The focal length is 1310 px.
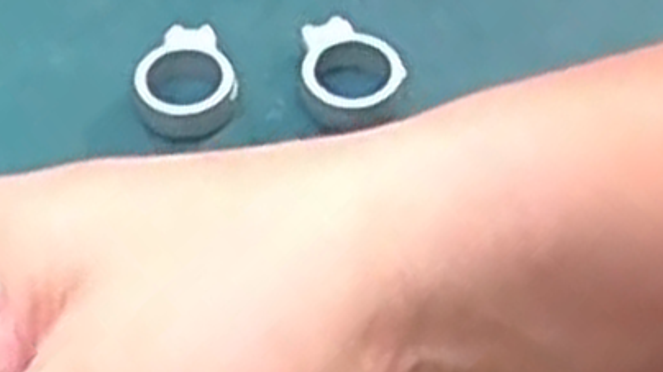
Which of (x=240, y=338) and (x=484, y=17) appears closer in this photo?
(x=240, y=338)

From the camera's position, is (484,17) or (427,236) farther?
(484,17)

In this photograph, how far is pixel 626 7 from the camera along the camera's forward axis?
371 millimetres

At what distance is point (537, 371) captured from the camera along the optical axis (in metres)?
0.223

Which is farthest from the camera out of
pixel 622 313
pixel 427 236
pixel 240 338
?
pixel 622 313

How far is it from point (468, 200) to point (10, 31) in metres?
0.196

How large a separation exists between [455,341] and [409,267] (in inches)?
0.79

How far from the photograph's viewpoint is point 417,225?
0.651ft

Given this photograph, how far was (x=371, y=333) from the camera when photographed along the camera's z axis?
0.638 feet

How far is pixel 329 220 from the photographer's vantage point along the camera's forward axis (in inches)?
7.63

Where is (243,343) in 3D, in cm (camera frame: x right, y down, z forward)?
(-1.2, 2.1, 17.8)

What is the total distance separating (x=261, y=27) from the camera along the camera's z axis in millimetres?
361

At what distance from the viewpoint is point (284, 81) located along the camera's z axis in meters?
0.347

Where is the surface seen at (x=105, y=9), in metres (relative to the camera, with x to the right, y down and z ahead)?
(-0.063, -0.050, 0.365)

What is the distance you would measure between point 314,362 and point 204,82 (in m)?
0.164

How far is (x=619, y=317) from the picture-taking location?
0.724ft

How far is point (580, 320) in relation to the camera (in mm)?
218

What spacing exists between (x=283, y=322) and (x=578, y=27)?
0.679 ft

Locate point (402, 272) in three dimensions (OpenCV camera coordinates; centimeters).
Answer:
(1.0, 1.3, 19.5)

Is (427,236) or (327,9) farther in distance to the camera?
(327,9)

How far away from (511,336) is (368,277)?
0.114ft

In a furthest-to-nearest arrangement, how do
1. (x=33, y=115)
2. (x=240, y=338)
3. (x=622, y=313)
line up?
(x=33, y=115)
(x=622, y=313)
(x=240, y=338)
